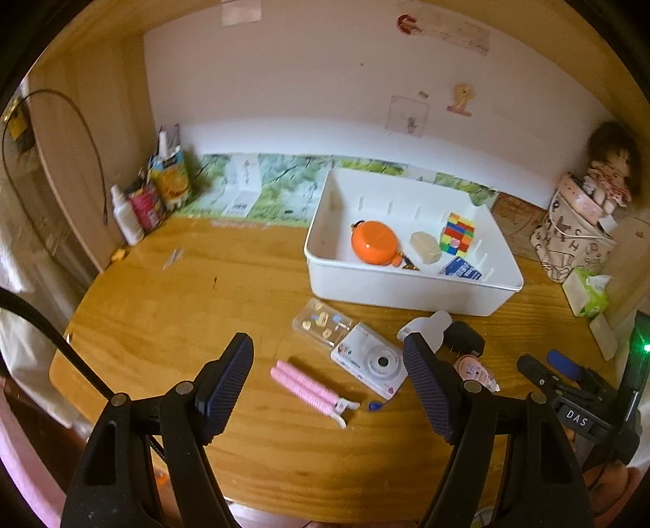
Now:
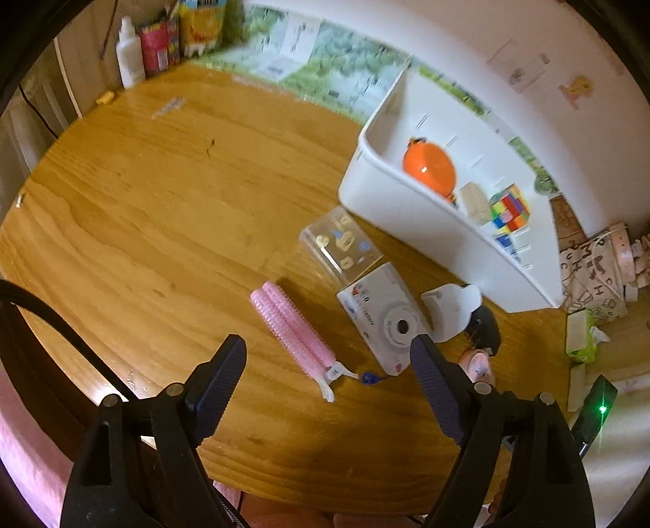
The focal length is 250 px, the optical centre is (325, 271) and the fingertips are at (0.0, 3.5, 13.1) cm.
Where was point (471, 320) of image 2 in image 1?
[445, 338]
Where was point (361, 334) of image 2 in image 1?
[356, 377]
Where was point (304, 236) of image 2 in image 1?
[294, 326]
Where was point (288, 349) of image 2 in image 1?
[305, 400]
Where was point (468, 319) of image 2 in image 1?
[442, 337]
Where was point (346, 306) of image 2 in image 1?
[338, 362]
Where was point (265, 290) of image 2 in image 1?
[279, 366]
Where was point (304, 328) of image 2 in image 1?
[311, 383]
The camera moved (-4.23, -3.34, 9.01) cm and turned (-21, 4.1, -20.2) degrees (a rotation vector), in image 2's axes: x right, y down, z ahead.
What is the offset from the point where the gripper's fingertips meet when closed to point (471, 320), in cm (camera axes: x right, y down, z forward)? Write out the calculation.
Match in image 1: (445, 338)
Lens distortion: too large to triangulate
Estimated depth: about 23.8 cm
Right of the camera: about 16.1 cm
Down from the camera: about 5.4 cm
Offset = (right, down, depth) - fingertips = (16.1, 5.4, 23.8) - (0.0, 3.5, 13.1) = (16.1, 1.9, 10.7) cm
Between the fingers? no
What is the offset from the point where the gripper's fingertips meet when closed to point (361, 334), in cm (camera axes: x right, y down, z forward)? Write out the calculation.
Match in image 1: (356, 377)
Lens distortion: too large to triangulate
Estimated depth: about 21.5 cm
Right of the camera = (x - centre x) * depth / focal length = (361 - 325) * 21.5 / 250 = 3.1 cm
Down from the camera = (y - centre y) * depth / focal length = (334 - 271) * 21.5 / 250 = 5.4 cm
Offset = (right, down, depth) - fingertips = (3.1, 5.4, 21.5) - (0.0, 3.5, 13.1) = (3.1, 1.9, 8.4) cm
Between the fingers? no
